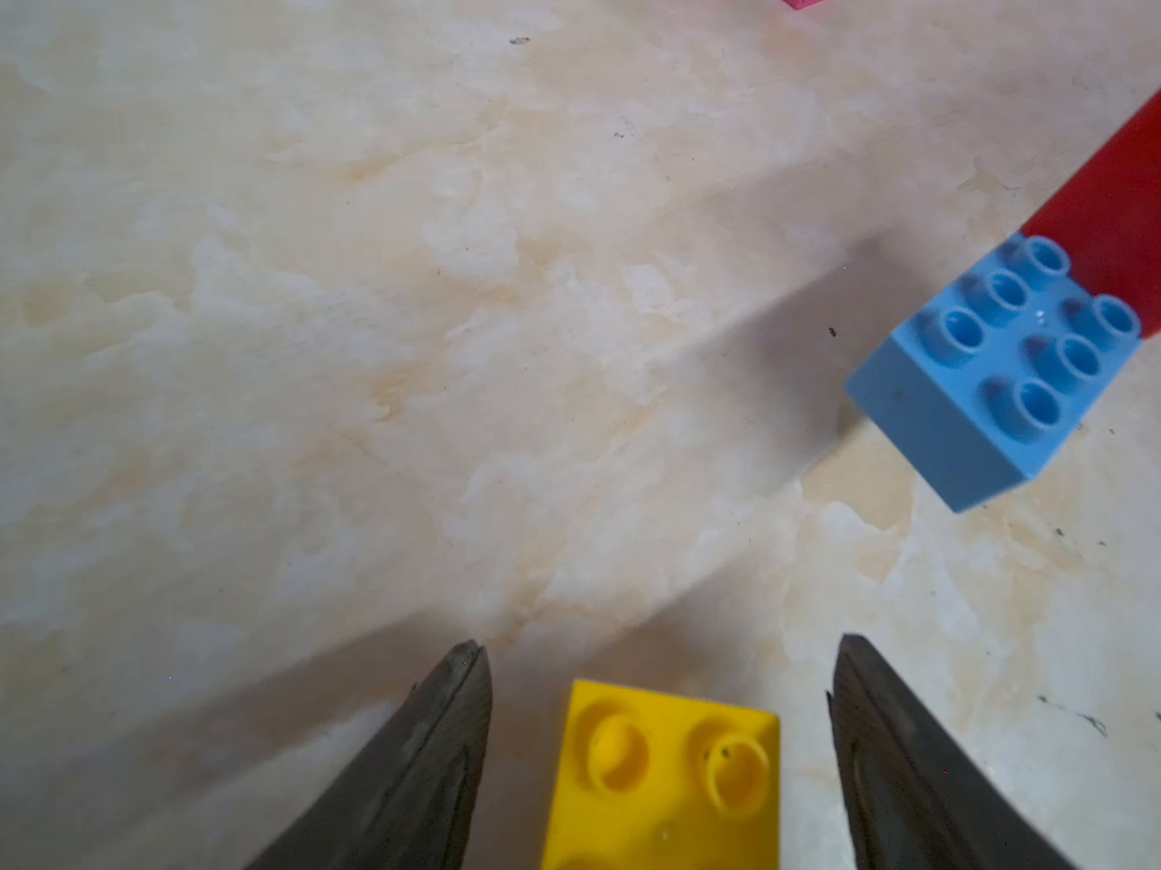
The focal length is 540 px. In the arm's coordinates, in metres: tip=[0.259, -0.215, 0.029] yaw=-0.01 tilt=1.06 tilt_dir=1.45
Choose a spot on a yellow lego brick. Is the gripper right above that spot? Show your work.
Yellow lego brick: pixel (664, 774)
Going straight down, the gripper lands at: (634, 683)
Error right in the image ≈ -0.002 m
Error up in the image ≈ -0.013 m
Image right, in the arm's axes = (cos(yaw), sin(yaw)) = (cos(-0.01), sin(-0.01)) = (1.000, -0.010)
Image up, in the arm's axes = (-sin(yaw), cos(yaw)) = (0.010, 1.000)
Move = error right × image right + error up × image up = -0.002 × (1.000, -0.010) + (-0.013) × (0.010, 1.000) = (-0.002, -0.013) m
New position = tip + move = (0.259, -0.215) + (-0.002, -0.013) = (0.257, -0.228) m
Length of the move = √((-0.002)² + (-0.013)²) = 0.013 m
Lined up (within 0.02 m)? 0.013 < 0.02, so yes
